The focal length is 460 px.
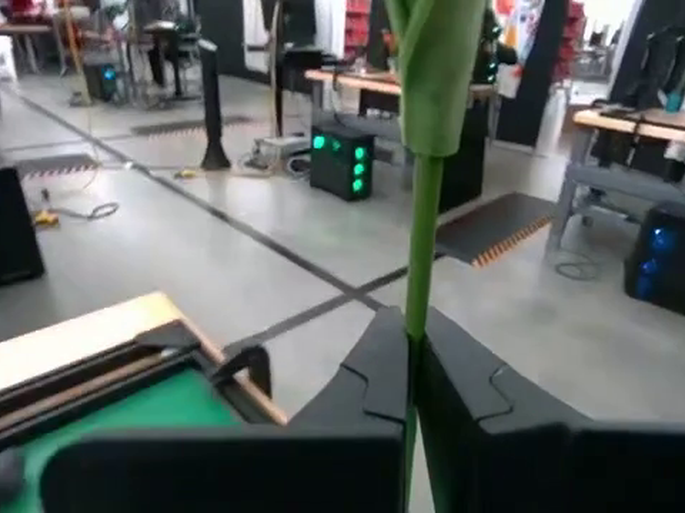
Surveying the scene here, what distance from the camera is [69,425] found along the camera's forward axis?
18.75 inches

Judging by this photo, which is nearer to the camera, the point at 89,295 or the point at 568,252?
the point at 89,295

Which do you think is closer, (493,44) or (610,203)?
(610,203)

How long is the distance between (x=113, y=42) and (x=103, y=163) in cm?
239.9

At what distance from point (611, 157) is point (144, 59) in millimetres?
5370

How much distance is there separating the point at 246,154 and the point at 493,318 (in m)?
2.86

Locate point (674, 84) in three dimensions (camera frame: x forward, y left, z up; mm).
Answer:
(2653, -1964, 1017)

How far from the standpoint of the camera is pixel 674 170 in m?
2.49

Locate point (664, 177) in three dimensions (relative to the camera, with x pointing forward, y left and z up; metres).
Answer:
(2.497, -1.786, 0.440)

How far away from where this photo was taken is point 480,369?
7.2cm

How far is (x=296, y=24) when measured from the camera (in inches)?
143.08

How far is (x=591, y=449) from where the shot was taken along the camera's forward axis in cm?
3.6

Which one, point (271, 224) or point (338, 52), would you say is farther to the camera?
point (338, 52)

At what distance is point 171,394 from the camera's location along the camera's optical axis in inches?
20.50

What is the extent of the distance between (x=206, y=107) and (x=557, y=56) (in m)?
3.39

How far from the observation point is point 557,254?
277.0 centimetres

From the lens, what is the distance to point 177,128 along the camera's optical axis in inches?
194.78
